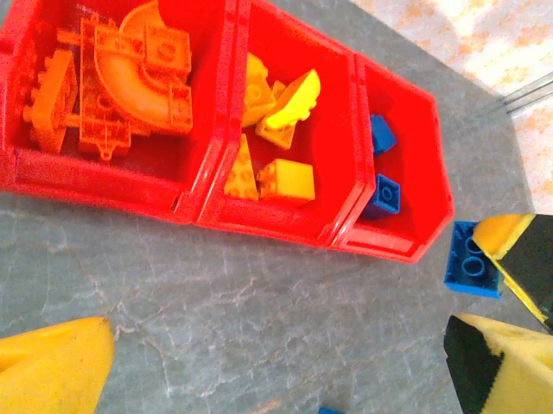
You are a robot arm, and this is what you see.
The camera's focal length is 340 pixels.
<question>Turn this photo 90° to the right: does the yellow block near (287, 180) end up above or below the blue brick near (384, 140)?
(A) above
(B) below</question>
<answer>A</answer>
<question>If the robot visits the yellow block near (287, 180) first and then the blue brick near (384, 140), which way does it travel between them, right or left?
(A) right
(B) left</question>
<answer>A</answer>
